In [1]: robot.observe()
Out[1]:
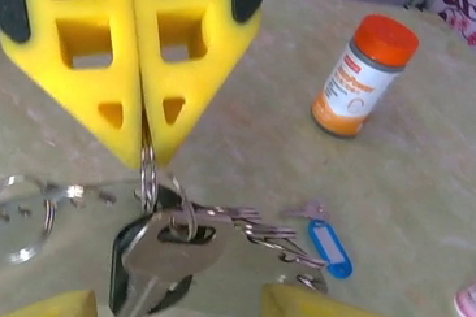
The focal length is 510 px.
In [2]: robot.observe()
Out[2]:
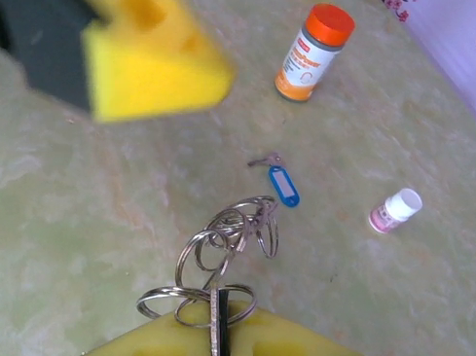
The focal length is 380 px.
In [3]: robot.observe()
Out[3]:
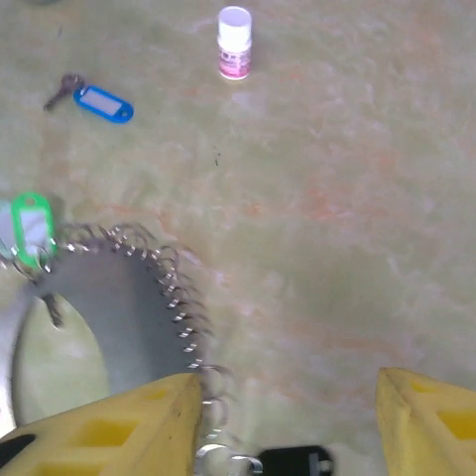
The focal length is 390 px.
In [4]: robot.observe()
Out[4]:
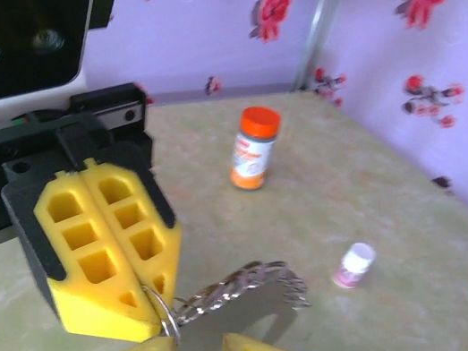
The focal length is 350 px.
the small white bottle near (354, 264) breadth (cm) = 2.9
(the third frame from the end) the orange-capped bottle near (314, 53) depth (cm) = 42.0
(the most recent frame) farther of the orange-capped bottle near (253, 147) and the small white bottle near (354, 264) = orange-capped bottle
